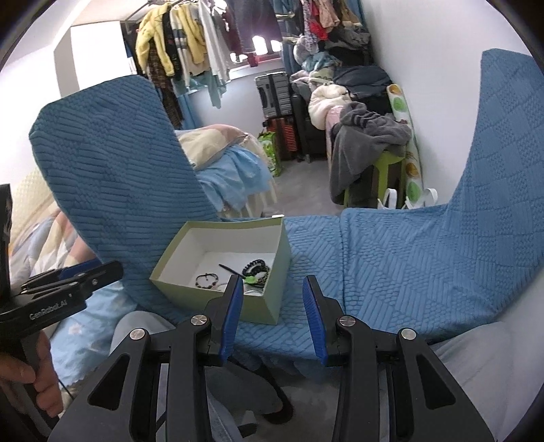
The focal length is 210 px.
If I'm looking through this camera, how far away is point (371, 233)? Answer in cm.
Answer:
Close to 46.3 cm.
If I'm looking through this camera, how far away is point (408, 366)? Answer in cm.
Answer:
Close to 4.7 cm.
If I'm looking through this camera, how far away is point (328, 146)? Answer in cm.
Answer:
Close to 130.6 cm.
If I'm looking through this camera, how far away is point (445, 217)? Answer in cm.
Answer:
Close to 43.0 cm.
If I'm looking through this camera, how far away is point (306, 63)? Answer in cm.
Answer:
Close to 133.8 cm.
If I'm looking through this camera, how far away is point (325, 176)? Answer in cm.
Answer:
Close to 154.0 cm.
